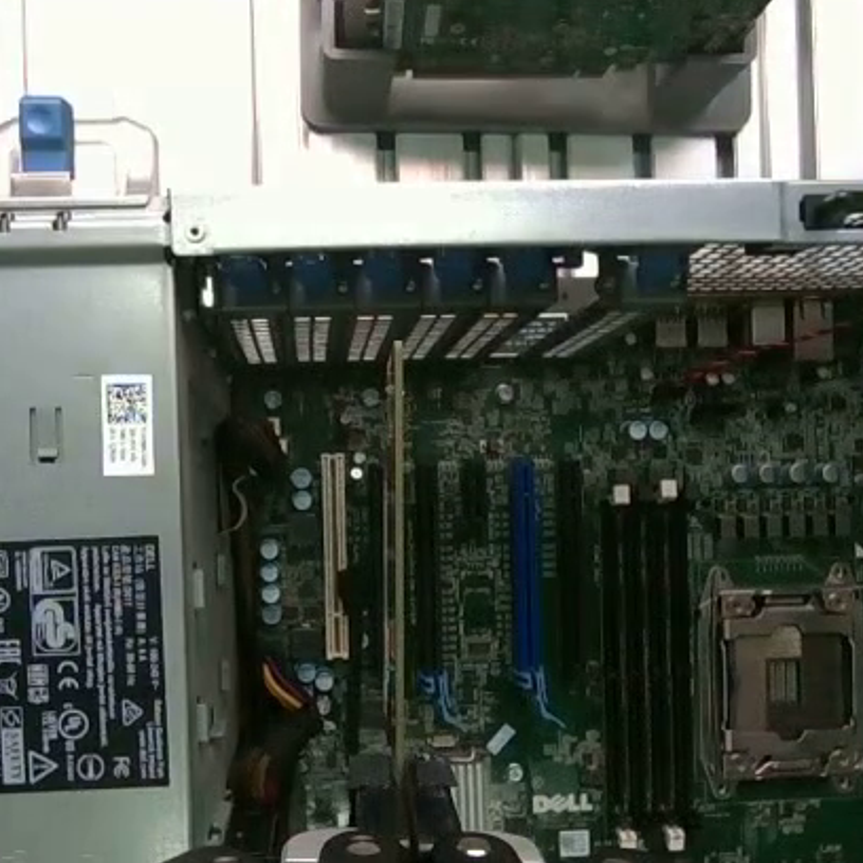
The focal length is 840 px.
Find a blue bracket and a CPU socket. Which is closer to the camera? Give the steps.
Blue bracket: pixel (45, 117), depth ≈ 21.2 cm
CPU socket: pixel (783, 705), depth ≈ 36.2 cm
Comparison: 21.2 < 36.2
Closer to the camera: blue bracket
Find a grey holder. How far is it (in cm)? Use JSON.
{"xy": [356, 92], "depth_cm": 36.1}
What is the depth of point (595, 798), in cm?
36.2
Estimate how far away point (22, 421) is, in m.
0.21
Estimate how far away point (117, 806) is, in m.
0.21
